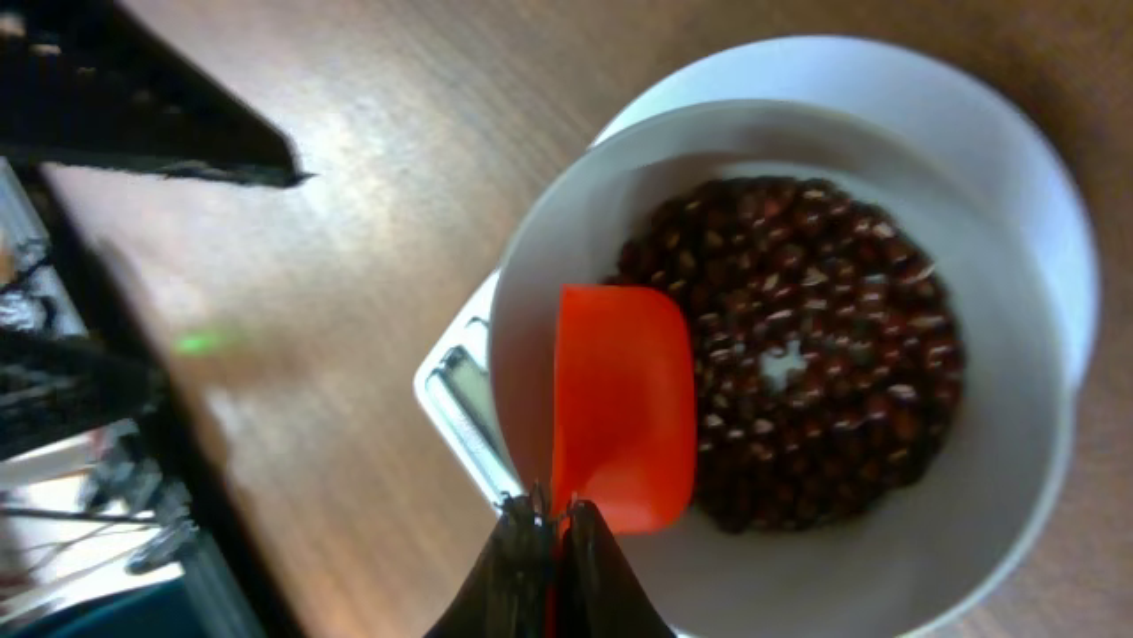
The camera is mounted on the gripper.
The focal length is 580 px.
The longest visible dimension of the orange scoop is 5.1 cm.
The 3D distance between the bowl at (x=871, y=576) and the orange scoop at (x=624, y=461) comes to 6.2 cm.
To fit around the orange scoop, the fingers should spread 3.0 cm.
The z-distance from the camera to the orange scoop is 11.7 cm.
